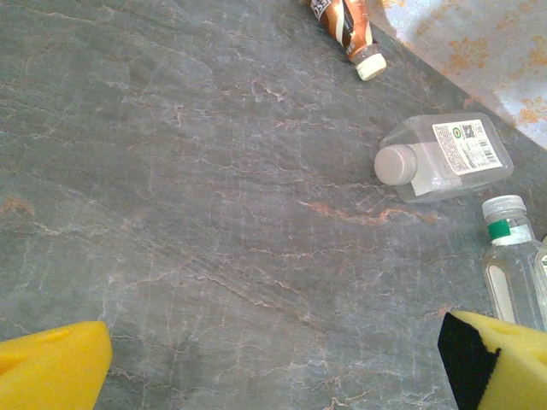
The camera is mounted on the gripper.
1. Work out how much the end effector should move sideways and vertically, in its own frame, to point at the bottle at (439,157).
Right 0.17 meters; down 0.03 meters
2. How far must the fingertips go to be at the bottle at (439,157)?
About 0.31 meters
